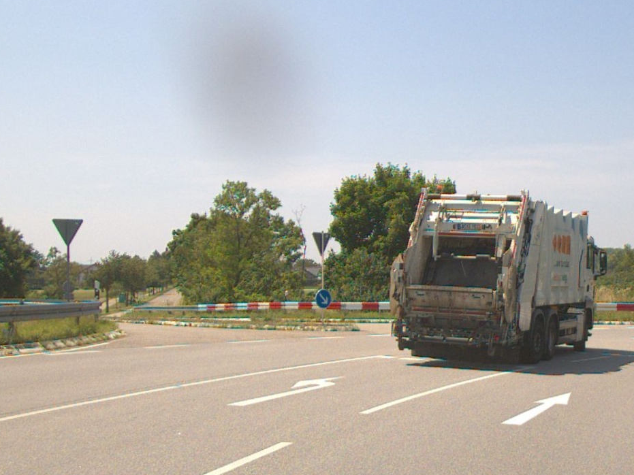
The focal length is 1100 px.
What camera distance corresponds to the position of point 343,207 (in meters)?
66.5

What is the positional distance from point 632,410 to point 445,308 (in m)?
7.78

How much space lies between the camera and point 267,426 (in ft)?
40.8

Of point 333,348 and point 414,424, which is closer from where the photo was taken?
point 414,424

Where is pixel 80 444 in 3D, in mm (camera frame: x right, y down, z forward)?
(-2277, 1909, 10895)

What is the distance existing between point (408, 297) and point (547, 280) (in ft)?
12.8

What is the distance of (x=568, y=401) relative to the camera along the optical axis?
15.7 m

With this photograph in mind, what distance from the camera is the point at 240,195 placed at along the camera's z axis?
76816 mm

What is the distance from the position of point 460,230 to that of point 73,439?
13.3 metres

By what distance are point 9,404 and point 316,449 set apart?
5.13 meters

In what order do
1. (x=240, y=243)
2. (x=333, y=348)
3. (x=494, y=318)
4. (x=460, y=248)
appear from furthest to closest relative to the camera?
(x=240, y=243), (x=333, y=348), (x=460, y=248), (x=494, y=318)

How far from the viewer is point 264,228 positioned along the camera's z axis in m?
77.1

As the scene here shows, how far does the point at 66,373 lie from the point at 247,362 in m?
4.08

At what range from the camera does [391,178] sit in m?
67.8

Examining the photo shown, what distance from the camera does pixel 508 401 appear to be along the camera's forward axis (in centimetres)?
1582

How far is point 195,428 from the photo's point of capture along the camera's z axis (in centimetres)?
1219

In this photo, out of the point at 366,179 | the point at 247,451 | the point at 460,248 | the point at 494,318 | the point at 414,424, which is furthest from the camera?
the point at 366,179

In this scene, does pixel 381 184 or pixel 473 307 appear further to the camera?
pixel 381 184

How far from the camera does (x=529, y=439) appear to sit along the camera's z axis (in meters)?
11.7

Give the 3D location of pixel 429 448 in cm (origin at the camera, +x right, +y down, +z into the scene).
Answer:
(112, 201, 1090)

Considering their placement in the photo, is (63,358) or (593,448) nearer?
(593,448)

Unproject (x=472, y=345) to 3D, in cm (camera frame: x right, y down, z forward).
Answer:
(309, 205, 2180)

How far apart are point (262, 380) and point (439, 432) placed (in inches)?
242
